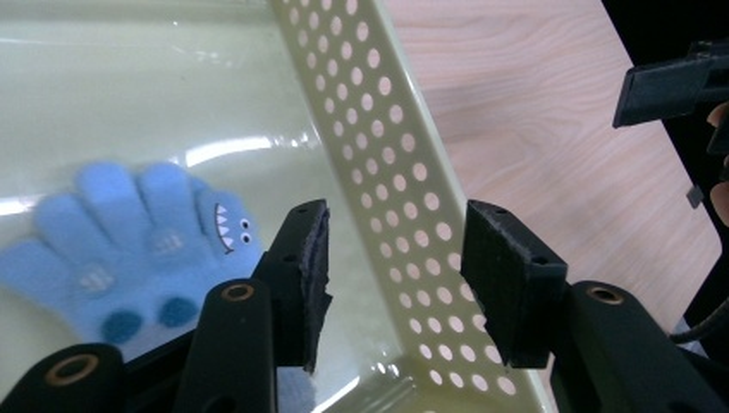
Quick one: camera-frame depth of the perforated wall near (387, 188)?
8 in
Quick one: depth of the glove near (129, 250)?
6 in
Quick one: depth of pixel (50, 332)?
6 in
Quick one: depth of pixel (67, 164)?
7 in
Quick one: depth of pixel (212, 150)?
8 in
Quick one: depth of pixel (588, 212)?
14 in
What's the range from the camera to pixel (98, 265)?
6 in
